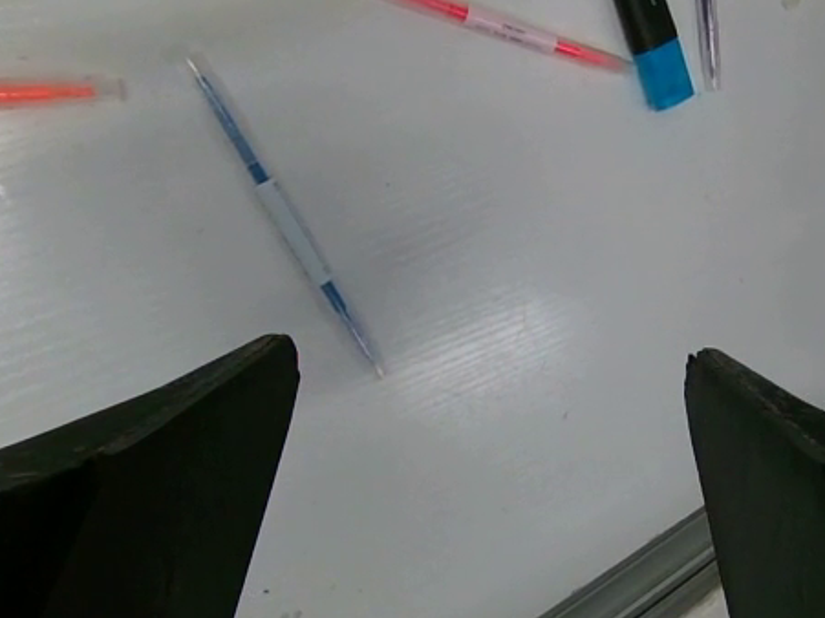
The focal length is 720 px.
gripper pushed 20 inches where it points... still short of the silver pen seen at (712, 55)?
Answer: No.
Sideways distance, fingertips to the silver pen seen at (712, 55) (inches)? No need to be exact. Just the number. Count right as positive.
Answer: 4
